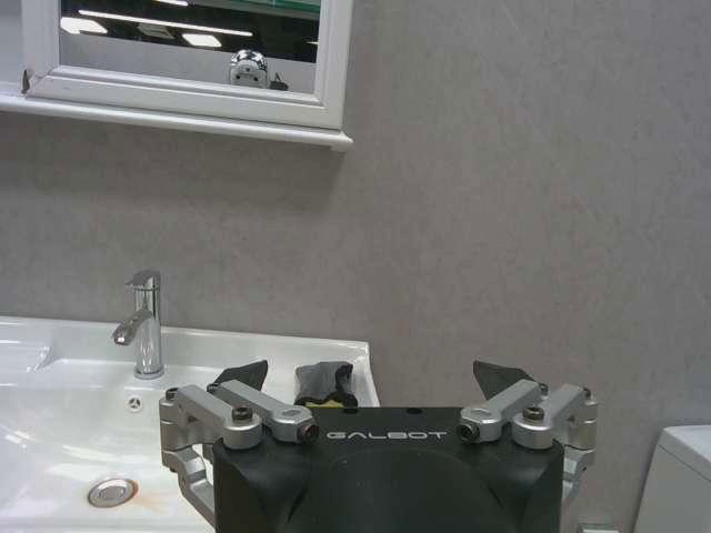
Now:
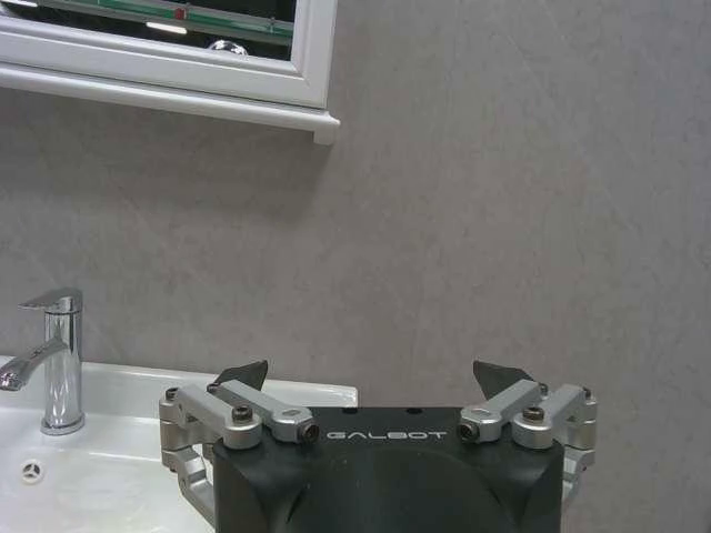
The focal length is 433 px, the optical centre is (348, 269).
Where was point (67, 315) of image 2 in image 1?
[150, 291]
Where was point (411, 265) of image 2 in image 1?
[410, 246]
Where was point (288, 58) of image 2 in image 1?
[312, 91]
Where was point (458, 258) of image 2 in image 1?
[448, 239]
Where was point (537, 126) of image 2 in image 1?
[511, 130]
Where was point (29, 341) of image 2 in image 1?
[116, 311]
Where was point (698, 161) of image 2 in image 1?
[646, 155]
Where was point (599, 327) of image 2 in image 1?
[563, 292]
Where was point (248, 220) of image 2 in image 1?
[280, 213]
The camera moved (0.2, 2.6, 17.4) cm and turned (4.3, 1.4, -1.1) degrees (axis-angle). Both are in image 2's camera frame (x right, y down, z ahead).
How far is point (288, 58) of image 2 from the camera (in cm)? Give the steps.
In image 1: (312, 91)
Lens distortion: small
Corrected for the turn = (312, 91) rotated by (-4.3, -1.4, 1.1) degrees = (305, 127)
Parallax in y = 127 - 58 = 69 px
Pixels from centre = 127 - 269 = -142 px
Depth = (focal length * move down - pixels from centre * move ahead) / parallax = (433 * 2.6 - (-142) * 17.4) / 69 = (1125.8 - (-2470.8)) / 69 = 3596.6 / 69 = 52.1 cm
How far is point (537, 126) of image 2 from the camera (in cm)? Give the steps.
In image 1: (511, 130)
Lens distortion: small
Corrected for the turn = (511, 130) rotated by (-4.3, -1.4, 1.1) degrees = (498, 169)
Parallax in y = 169 - 126 = 43 px
Pixels from centre = 169 - 269 = -100 px
Depth = (focal length * move down - pixels from centre * move ahead) / parallax = (433 * 2.6 - (-100) * 17.4) / 43 = (1125.8 - (-1740)) / 43 = 2865.8 / 43 = 66.6 cm
